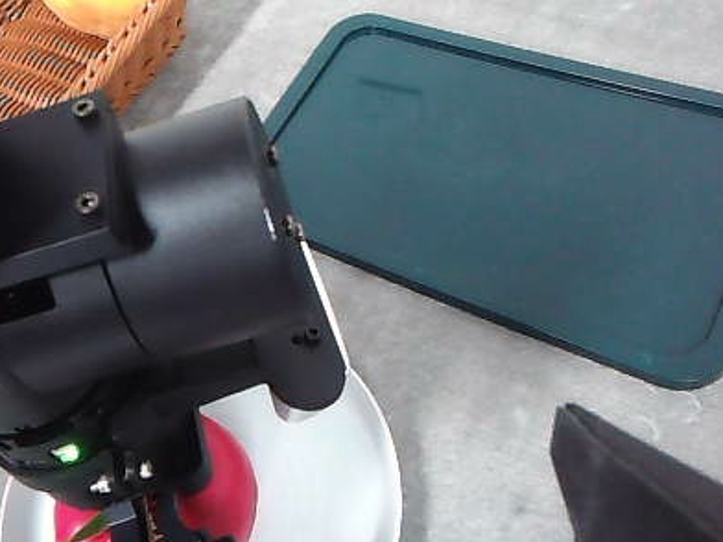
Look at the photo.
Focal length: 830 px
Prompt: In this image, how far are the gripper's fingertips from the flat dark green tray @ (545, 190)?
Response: About 0.344 meters.

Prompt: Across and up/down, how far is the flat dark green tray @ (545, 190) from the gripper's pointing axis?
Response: Right: 0.153 meters and down: 0.062 meters.

